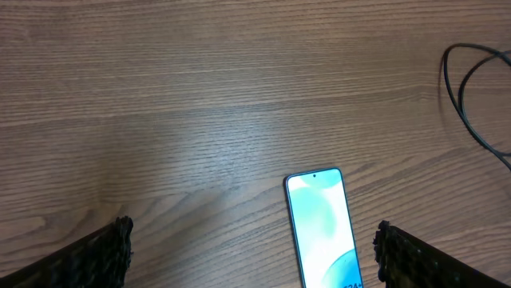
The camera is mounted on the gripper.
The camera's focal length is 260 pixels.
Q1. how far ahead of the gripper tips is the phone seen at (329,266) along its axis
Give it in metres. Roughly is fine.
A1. That'd be 0.14 metres.

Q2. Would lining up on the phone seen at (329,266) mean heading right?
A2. Yep.

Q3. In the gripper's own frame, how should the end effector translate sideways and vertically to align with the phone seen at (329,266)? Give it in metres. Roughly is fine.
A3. Shift 0.09 metres to the right and 0.19 metres down.

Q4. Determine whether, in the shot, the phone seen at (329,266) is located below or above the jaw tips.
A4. In the shot, the phone seen at (329,266) is below the jaw tips.

